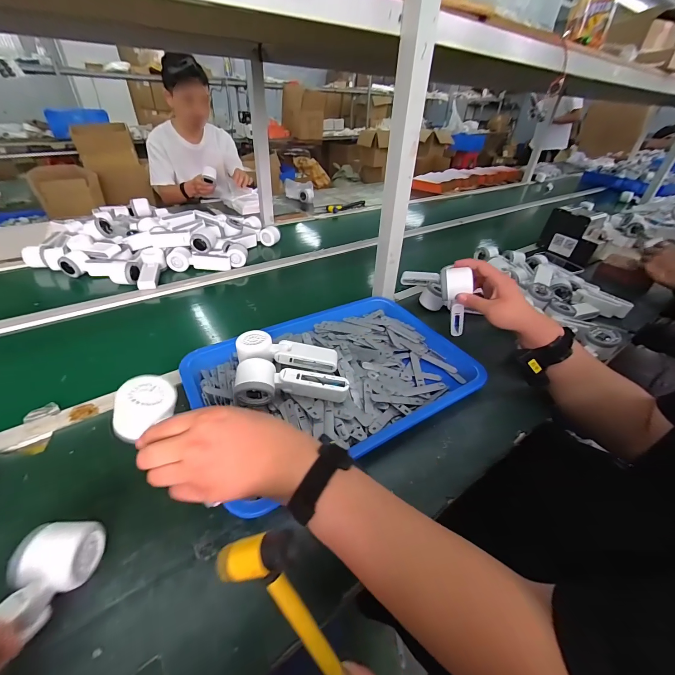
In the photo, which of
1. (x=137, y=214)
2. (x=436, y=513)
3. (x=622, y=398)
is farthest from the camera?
(x=137, y=214)

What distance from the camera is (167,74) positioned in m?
1.317

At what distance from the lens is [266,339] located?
20.47 inches

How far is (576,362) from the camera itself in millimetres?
556

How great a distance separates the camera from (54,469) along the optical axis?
424mm

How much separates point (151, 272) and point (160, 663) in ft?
2.573

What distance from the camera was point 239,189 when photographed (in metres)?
1.435

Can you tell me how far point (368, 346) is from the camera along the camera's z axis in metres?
0.618

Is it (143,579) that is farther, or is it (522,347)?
(522,347)

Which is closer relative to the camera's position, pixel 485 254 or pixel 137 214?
pixel 485 254

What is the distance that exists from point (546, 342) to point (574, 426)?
197 millimetres

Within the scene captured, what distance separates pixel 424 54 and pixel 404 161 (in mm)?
153

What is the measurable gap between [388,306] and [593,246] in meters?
0.863

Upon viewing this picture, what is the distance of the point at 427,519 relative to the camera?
29.8cm

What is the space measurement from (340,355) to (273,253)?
67.9 cm

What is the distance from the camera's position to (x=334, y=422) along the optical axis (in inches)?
18.36

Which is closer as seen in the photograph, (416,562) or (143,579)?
(416,562)

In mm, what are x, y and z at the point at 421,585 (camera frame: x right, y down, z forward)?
(67, 198, 249)

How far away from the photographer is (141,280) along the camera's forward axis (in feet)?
2.626

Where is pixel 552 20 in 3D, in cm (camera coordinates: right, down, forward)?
(55.4, -81.7, 80.3)

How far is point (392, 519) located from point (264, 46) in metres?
1.249

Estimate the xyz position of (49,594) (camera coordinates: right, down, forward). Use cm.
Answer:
(-27.2, 24.2, 29.3)

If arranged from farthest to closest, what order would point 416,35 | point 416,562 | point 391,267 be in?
1. point 391,267
2. point 416,35
3. point 416,562
